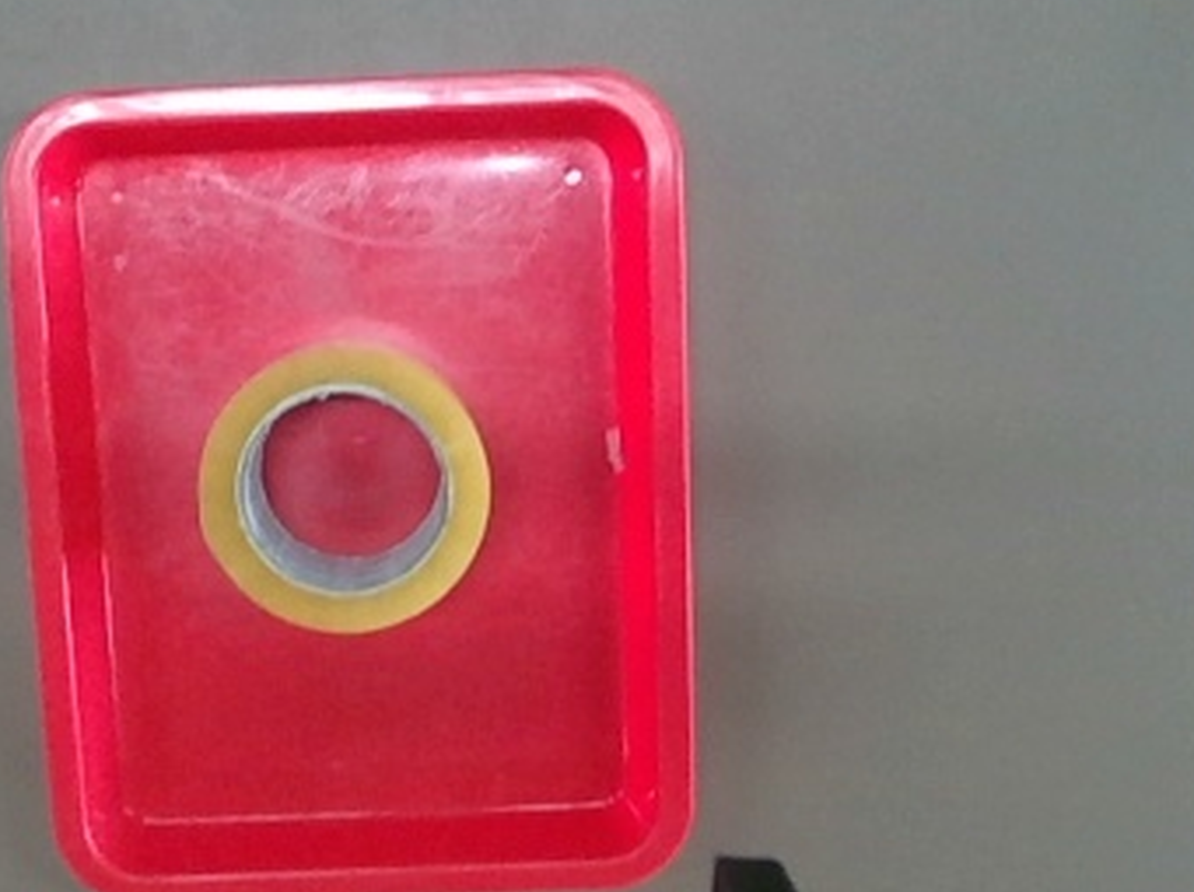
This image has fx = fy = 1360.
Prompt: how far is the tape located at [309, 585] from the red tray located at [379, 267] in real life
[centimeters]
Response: 13.4

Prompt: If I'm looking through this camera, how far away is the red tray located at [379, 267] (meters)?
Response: 0.561

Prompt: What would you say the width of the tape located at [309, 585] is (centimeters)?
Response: 11.0

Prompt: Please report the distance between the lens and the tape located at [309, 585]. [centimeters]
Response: 52.4

